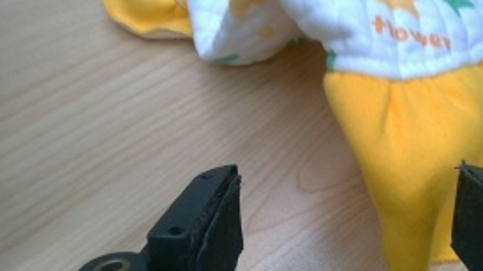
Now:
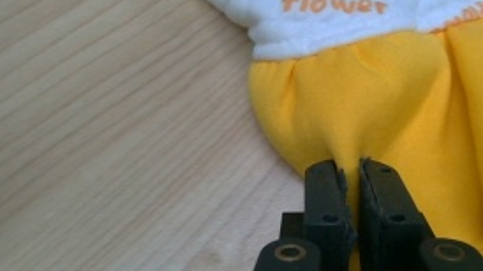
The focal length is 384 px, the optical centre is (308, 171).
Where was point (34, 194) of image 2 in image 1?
[99, 186]
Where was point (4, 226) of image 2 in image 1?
[76, 207]
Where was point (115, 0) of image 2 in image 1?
[163, 63]
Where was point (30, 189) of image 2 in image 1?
[97, 183]
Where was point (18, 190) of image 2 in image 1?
[88, 184]
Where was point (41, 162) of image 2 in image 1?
[105, 165]
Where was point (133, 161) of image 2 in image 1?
[171, 165]
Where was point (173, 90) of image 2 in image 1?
[202, 120]
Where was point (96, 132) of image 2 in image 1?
[145, 146]
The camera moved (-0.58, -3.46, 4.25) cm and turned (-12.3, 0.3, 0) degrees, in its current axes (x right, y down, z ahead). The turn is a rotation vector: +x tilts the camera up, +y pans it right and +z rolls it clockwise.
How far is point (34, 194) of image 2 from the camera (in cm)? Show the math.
Same point in image 1: (99, 186)
Lens distortion: small
With the camera's turn undone = (99, 186) rotated by (12.3, -0.3, 0) degrees = (93, 103)
Disparity in y = 103 - 194 = -91 px
Pixels from centre = 103 - 171 = -68 px
Depth = (focal length * move down - pixels from centre * move ahead) / disparity = (384 * (-3.46) - (-68) * 4.25) / (-91) = (-1328.64 - (-289)) / (-91) = -1039.64 / (-91) = 11.4 cm
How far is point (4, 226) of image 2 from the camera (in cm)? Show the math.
Same point in image 1: (76, 207)
Lens distortion: small
With the camera's turn undone = (76, 207) rotated by (12.3, -0.3, 0) degrees = (73, 124)
Disparity in y = 124 - 226 = -102 px
Pixels from centre = 124 - 171 = -47 px
Depth = (focal length * move down - pixels from centre * move ahead) / disparity = (384 * (-3.46) - (-47) * 4.25) / (-102) = (-1328.64 - (-199.75)) / (-102) = -1128.89 / (-102) = 11.1 cm
